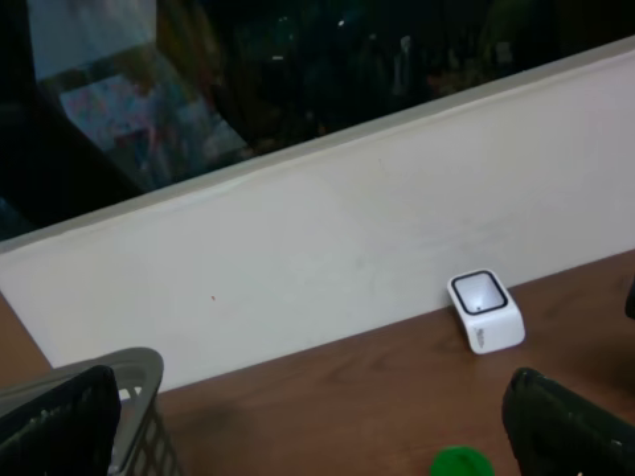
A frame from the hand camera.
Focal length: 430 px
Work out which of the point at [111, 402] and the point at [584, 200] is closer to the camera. the point at [111, 402]
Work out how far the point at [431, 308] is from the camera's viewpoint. 0.824 metres
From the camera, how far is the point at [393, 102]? 0.724 metres
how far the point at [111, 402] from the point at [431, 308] 0.783 metres
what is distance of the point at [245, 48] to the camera 0.673 metres
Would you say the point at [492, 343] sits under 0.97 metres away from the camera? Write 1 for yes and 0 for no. 1
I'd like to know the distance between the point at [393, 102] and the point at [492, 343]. 0.424 metres
